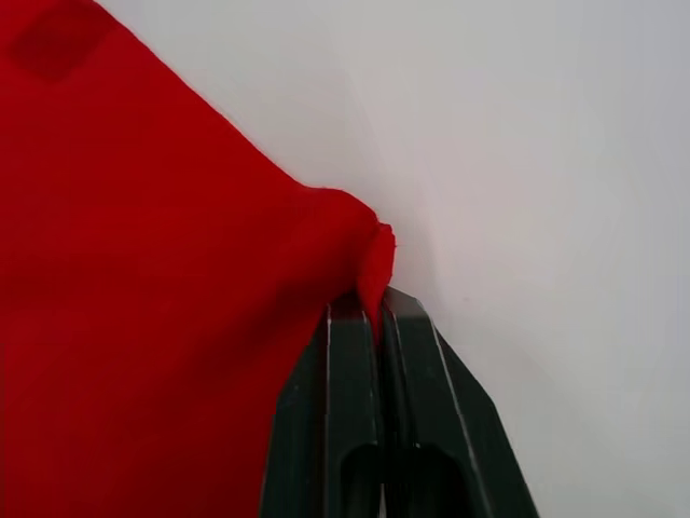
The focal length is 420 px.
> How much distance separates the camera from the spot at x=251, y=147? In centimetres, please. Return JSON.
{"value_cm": 11.7}
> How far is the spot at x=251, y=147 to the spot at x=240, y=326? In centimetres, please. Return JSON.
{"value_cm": 5.2}
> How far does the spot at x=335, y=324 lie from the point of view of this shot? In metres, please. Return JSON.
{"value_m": 0.071}
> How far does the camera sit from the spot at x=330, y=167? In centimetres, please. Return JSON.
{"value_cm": 11.5}
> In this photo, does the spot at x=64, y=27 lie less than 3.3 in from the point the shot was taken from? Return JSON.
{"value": false}
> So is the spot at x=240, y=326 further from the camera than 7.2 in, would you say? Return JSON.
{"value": false}
